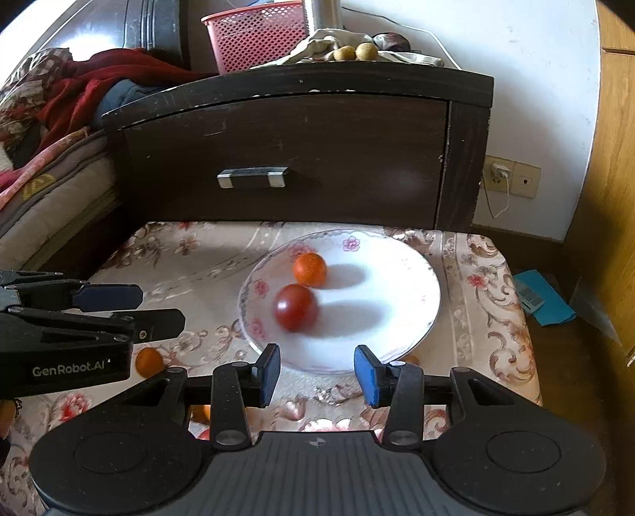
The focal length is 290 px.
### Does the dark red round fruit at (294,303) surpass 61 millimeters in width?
no

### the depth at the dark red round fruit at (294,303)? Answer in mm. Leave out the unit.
246

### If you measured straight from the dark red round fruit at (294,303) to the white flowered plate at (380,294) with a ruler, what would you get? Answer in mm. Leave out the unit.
92

